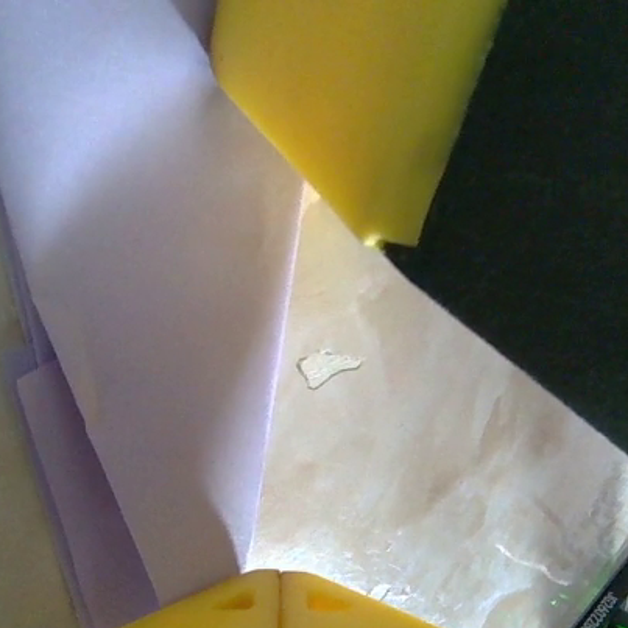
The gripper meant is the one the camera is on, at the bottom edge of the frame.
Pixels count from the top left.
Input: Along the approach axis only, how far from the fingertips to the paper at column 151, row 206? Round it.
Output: Around 0.01 metres
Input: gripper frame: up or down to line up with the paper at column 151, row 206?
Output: Up
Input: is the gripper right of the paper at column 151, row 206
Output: Yes
